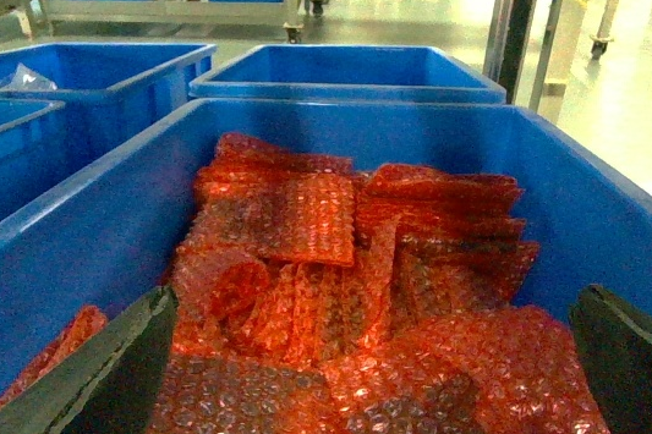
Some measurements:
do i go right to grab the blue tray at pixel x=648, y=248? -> yes
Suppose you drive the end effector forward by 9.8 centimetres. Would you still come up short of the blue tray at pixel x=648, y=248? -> yes
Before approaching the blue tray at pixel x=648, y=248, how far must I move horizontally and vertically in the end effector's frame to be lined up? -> right: 16.7 centimetres / down: 9.3 centimetres
